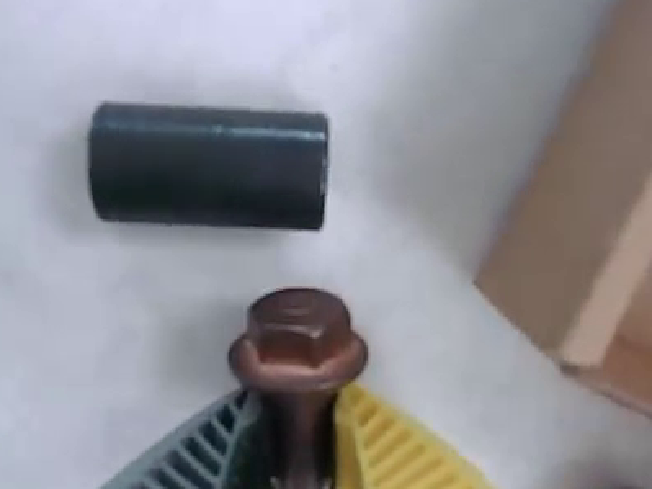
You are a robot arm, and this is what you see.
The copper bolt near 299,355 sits 4.3 in from the camera.
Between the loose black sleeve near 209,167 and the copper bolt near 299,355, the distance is 1.2 in.
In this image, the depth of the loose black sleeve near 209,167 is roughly 4.3 in.
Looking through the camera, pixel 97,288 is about 5.1 in away.
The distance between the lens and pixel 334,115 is 5.0 in.
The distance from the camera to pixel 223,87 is 4.9 in.
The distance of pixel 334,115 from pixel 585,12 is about 1.8 in.
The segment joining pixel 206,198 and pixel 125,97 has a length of 1.1 in.
